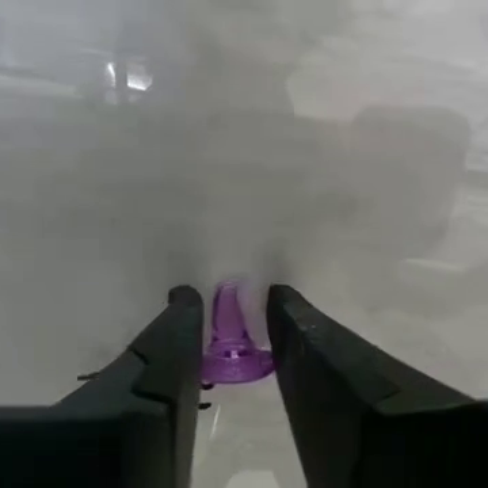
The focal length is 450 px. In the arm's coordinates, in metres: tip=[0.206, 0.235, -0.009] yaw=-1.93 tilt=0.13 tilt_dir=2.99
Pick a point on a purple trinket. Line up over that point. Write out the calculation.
Purple trinket: at (229, 347)
Going straight down, the gripper lands at: (244, 312)
Error right in the image ≈ -0.004 m
Error up in the image ≈ -0.008 m
Image right, in the arm's axes = (cos(yaw), sin(yaw)) = (cos(-1.93), sin(-1.93)) = (-0.352, -0.936)
Image up, in the arm's axes = (-sin(yaw), cos(yaw)) = (0.936, -0.352)
Move = error right × image right + error up × image up = -0.004 × (-0.352, -0.936) + (-0.008) × (0.936, -0.352) = (-0.006, 0.007) m
New position = tip + move = (0.206, 0.235) + (-0.006, 0.007) = (0.200, 0.242) m
Length of the move = √((-0.006)² + 0.007²) = 0.009 m
Already lined up (within 0.02 m)? 0.009 < 0.02, so yes
